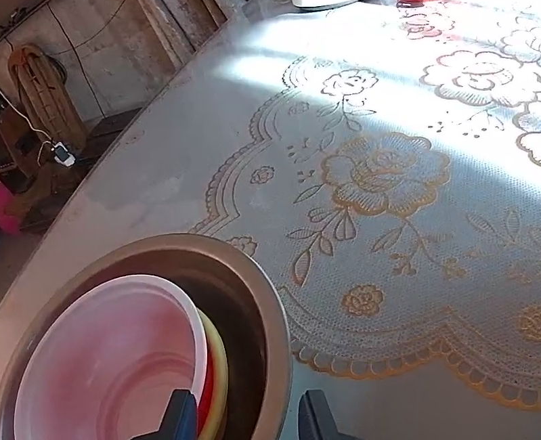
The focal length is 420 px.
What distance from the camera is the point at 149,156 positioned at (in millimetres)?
431

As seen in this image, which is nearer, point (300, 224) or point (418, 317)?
point (418, 317)

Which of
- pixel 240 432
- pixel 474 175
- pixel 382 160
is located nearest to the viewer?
pixel 240 432

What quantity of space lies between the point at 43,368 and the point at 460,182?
270 millimetres

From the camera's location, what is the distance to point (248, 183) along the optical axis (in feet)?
1.06

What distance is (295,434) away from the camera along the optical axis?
0.17 metres

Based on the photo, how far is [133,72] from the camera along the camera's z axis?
1.51 meters

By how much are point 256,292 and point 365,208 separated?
0.12 metres

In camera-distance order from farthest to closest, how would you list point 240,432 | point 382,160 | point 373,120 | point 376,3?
point 376,3
point 373,120
point 382,160
point 240,432

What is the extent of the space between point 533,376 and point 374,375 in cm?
7.7

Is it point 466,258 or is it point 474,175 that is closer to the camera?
point 466,258

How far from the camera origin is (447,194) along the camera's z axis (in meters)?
0.24

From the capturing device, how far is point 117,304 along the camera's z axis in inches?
8.08

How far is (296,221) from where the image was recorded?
27.4cm

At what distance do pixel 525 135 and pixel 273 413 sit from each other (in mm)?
256

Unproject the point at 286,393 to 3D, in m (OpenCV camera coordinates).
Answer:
(0.006, 0.060, 0.136)

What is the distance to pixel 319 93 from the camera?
388mm

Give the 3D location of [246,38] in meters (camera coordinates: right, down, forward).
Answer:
(-0.033, -0.276, 0.588)

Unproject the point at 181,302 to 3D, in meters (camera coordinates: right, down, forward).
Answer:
(-0.039, 0.036, 0.175)

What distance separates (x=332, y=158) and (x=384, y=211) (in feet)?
0.24

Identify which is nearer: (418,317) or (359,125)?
(418,317)

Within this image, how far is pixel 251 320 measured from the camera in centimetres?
17.9

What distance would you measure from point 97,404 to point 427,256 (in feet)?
0.67
